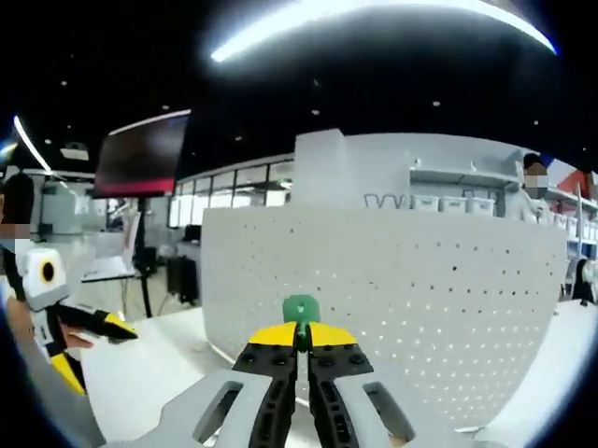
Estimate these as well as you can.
### is the small green hook at pixel x=301, y=308 behind the spot at pixel x=422, y=342 depth-wise
[A] No
[B] Yes
[A]

### is the dark screen at pixel x=140, y=154 behind the spot at pixel x=240, y=131 depth-wise
[A] Yes
[B] No
[B]

### is the spot at pixel x=162, y=308 behind the spot at pixel x=163, y=156 depth-wise
[A] No
[B] Yes
[B]

### is the spot at pixel x=385, y=139 behind the spot at pixel x=250, y=220 depth-wise
[A] Yes
[B] No
[A]

